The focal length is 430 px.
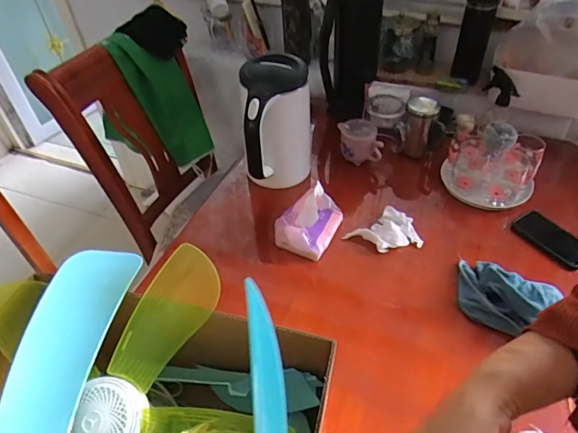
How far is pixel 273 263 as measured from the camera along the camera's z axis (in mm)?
820

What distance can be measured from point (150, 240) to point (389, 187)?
2.121 feet

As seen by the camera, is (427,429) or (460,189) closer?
(427,429)

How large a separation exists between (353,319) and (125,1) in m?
1.253

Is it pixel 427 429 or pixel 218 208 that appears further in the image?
pixel 218 208

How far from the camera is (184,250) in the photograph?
0.506m

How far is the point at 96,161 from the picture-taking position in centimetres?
99.1

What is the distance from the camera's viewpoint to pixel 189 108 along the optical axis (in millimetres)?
1220

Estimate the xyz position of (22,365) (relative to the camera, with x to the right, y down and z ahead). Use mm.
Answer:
(-256, 143, 430)

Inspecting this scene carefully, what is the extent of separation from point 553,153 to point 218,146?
3.147 feet

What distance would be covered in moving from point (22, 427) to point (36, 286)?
0.165 m

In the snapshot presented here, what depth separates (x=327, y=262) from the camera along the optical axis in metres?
0.783

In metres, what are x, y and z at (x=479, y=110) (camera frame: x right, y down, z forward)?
(0.474, -0.264, 1.051)

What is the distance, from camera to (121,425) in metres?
0.429

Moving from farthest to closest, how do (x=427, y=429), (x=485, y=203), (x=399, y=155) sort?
(x=399, y=155) → (x=485, y=203) → (x=427, y=429)

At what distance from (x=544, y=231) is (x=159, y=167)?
0.937 m

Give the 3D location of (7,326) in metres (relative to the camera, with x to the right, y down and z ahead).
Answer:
(-0.299, 0.118, 0.476)

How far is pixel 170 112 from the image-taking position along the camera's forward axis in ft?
3.785

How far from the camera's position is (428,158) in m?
1.002

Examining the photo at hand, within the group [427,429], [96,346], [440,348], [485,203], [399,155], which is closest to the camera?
[427,429]

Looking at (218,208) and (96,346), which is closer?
(96,346)

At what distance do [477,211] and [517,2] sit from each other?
0.561 metres

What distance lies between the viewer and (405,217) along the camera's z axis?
2.795 feet
